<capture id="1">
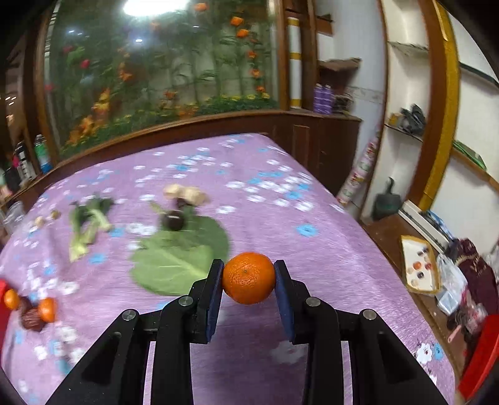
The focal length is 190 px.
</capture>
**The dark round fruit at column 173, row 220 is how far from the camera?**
Around 0.233 m.

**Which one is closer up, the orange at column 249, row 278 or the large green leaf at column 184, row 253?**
Pretty sure it's the orange.

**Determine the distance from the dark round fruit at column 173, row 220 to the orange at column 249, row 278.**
Straight line: 0.166 m.

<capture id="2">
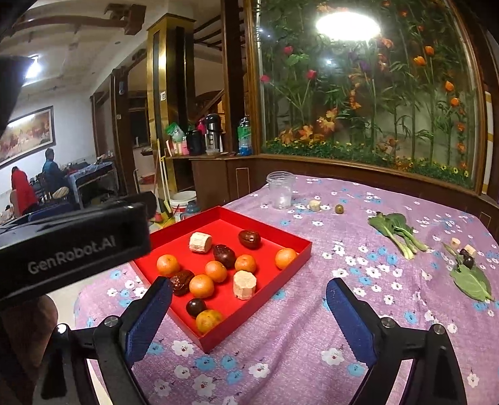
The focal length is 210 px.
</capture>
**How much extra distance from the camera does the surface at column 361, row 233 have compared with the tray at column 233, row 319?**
Estimated 0.198 m.

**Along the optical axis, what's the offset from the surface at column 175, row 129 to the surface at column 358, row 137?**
That's about -0.653 m.

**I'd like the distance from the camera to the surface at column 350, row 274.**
Estimated at 0.280 m.

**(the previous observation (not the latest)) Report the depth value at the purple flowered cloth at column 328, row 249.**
It's roughly 0.199 m from the lens.

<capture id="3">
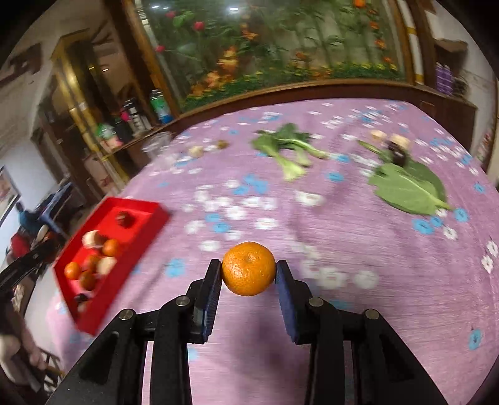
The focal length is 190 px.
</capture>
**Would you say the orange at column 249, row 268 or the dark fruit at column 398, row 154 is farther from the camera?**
The dark fruit is further.

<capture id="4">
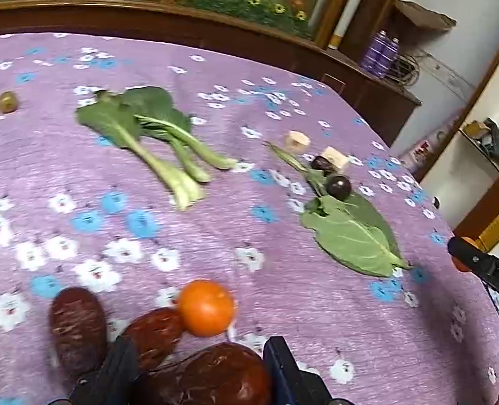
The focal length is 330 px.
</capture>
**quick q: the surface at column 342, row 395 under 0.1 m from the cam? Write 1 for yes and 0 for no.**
0

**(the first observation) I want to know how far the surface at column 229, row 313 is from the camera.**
It's 0.155 m away.

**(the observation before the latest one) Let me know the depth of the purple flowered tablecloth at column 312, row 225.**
Looks like 0.192 m.

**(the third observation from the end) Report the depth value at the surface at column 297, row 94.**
Roughly 1.354 m.

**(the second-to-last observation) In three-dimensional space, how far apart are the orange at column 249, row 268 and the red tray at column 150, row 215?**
Best guess: 0.208 m.

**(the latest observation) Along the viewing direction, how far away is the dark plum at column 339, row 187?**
Estimated at 0.339 m.

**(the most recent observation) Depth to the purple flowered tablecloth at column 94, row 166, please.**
0.255 m or so.

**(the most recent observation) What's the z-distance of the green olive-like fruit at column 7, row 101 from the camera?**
The green olive-like fruit at column 7, row 101 sits about 0.267 m away.

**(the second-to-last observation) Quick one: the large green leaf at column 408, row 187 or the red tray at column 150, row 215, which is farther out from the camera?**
The red tray is farther.

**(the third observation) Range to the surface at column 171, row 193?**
0.350 m from the camera.

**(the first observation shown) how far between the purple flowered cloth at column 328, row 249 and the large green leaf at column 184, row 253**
roughly 0.161 m

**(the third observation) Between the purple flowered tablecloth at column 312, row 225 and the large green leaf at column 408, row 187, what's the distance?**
The distance is about 0.140 m.

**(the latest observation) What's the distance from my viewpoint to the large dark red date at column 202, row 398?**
It's about 0.087 m away.

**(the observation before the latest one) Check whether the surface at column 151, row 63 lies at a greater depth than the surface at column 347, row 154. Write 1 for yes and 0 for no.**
1

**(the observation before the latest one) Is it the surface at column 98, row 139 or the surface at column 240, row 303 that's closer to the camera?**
It's the surface at column 240, row 303.

